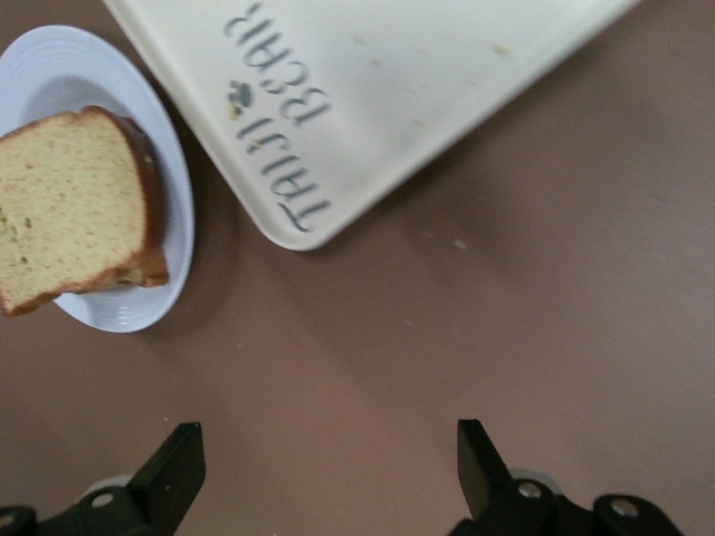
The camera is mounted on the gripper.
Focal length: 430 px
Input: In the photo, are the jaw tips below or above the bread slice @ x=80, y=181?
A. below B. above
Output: A
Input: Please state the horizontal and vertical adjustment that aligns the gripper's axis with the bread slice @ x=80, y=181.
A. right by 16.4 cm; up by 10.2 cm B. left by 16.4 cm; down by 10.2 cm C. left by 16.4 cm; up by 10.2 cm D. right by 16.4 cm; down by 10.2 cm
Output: C
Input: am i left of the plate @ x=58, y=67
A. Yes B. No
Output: B
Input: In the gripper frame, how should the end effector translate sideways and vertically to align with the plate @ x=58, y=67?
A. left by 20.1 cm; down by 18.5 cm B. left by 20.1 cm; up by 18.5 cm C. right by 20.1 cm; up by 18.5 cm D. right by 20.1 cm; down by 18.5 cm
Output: B
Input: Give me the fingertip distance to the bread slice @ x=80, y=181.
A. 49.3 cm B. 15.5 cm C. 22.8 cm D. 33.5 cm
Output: C
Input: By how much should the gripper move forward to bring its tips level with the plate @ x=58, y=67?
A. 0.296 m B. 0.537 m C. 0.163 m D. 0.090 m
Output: C
